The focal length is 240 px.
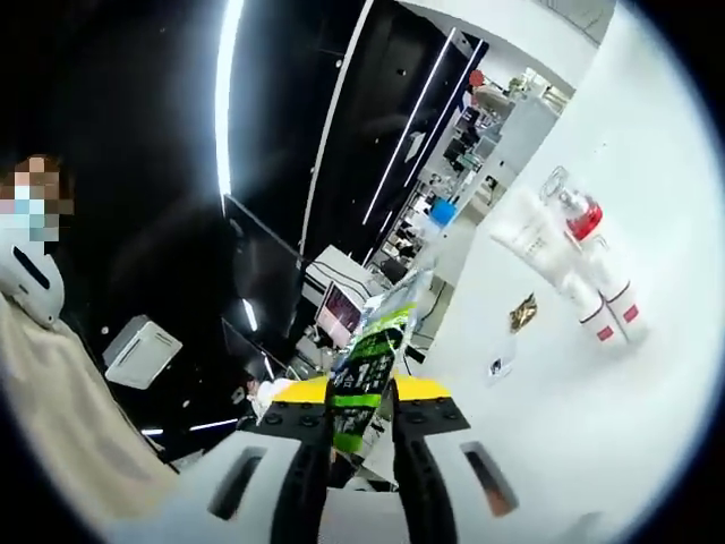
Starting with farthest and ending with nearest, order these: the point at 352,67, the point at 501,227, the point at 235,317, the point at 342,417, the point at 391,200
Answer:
the point at 391,200
the point at 235,317
the point at 352,67
the point at 501,227
the point at 342,417

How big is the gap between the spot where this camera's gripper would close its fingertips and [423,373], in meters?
0.547

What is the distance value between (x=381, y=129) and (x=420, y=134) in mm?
1825

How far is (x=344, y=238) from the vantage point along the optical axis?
5388mm

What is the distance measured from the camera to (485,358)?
0.371 metres

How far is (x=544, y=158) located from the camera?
601 millimetres

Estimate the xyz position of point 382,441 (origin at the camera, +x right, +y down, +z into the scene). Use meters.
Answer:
(0.052, 0.420, 0.477)

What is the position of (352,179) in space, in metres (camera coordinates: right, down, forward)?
(-0.147, -1.643, 4.083)

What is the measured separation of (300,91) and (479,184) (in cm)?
211.5

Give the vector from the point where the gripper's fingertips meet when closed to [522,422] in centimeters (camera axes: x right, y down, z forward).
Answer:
(17.8, 12.2, 6.0)

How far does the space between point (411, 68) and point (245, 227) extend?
4044 millimetres

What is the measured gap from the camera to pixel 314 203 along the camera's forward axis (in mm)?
3700

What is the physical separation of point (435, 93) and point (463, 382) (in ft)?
17.876

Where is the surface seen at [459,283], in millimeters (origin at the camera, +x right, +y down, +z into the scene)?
(372, 49, 850)

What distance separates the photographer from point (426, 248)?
3029 millimetres

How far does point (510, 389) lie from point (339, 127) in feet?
11.113

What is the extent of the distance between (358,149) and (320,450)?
4.063 meters

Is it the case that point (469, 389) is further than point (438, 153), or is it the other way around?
point (438, 153)

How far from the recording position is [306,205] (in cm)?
350.5

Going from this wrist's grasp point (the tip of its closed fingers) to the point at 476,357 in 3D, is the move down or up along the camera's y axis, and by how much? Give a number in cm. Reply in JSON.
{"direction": "down", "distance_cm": 11.4}

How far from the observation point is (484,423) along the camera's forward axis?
0.250 meters

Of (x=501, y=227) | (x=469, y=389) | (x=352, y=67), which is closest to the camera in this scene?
(x=501, y=227)

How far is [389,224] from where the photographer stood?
574.7 centimetres

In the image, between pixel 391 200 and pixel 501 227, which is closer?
pixel 501 227

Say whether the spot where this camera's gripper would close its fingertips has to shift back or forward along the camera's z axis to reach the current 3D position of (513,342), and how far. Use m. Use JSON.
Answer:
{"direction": "forward", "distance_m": 0.193}

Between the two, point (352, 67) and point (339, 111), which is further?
point (339, 111)

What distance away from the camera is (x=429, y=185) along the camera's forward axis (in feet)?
17.119
